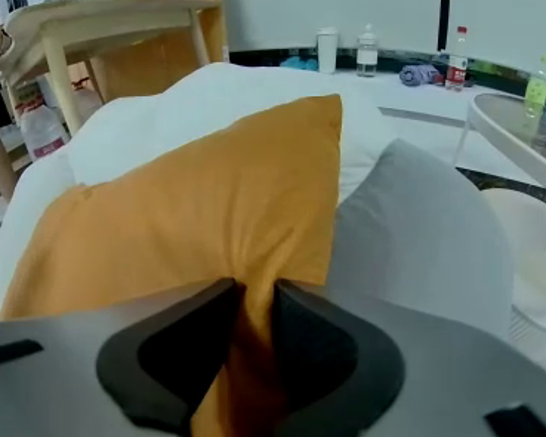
<question>Estimate how far from the lens pixel (250,12) is.</question>
<answer>78 centimeters</answer>
<question>How much distance separates the camera from pixel (138,64)?</question>
<answer>100 centimeters</answer>
<question>Work out how far pixel (135,65) is from the camera's viewpoint.</question>
<answer>102 centimeters</answer>
<question>What's the z-distance of pixel (385,264) from the camera?</question>
<answer>20 centimeters</answer>
<question>I need to know: is pixel (394,171) nearer the camera than pixel (429,123) is?</question>
<answer>yes</answer>
<question>Find the distance between pixel (65,43) and the camera.</question>
<answer>32 centimeters</answer>
<question>I'd like to know the distance between pixel (138,64) and pixel (135,65).</question>
<answer>4 centimeters</answer>
